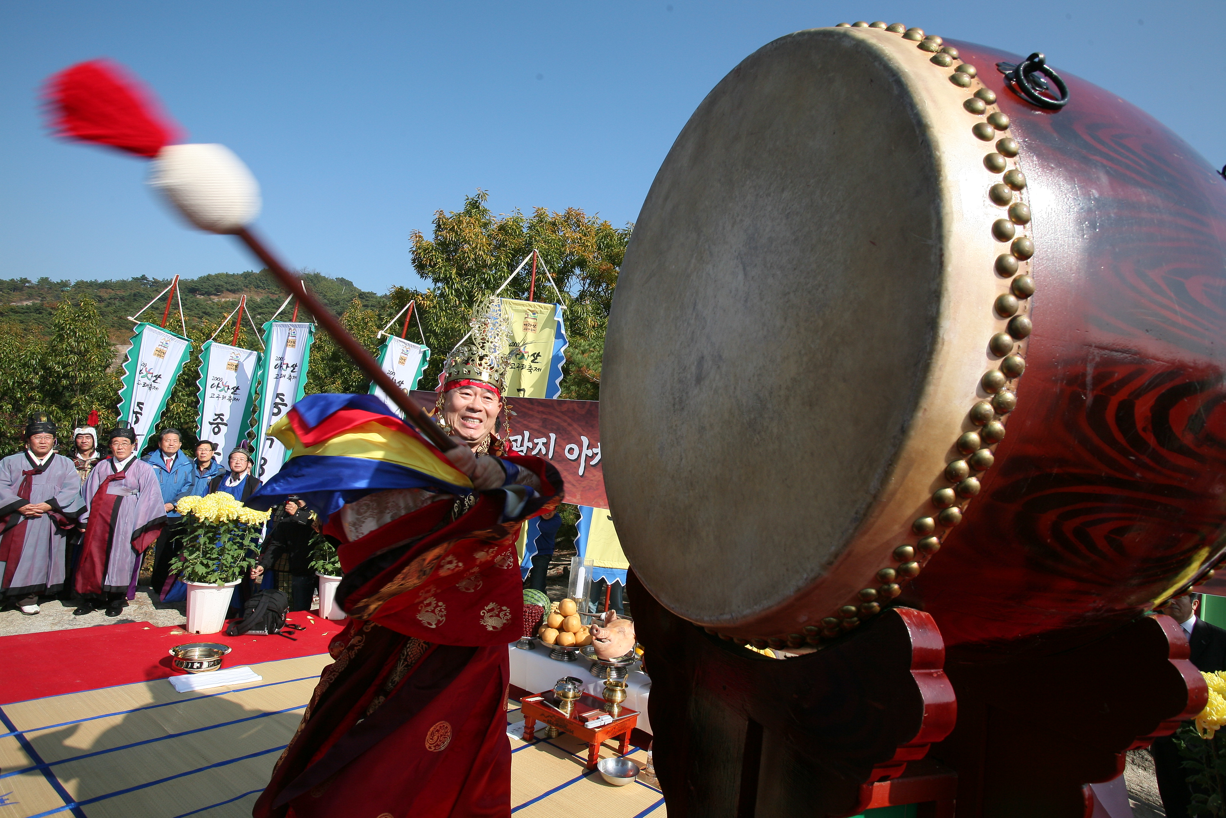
The distance from the camera to the spot at pixel (1181, 192) is 1.61 m.
The distance from the camera to the drum head at (797, 333) is 1.69 m.
The distance from the camera to the spot at pixel (974, 192) is 1.47 m.
The distance from the camera to the spot at pixel (1106, 515) is 1.54 m.
The distance from the camera to the spot at pixel (1152, 368) is 1.50 m.
The spot at pixel (974, 192) and the drum head at (797, 333) are 0.42 m apart.
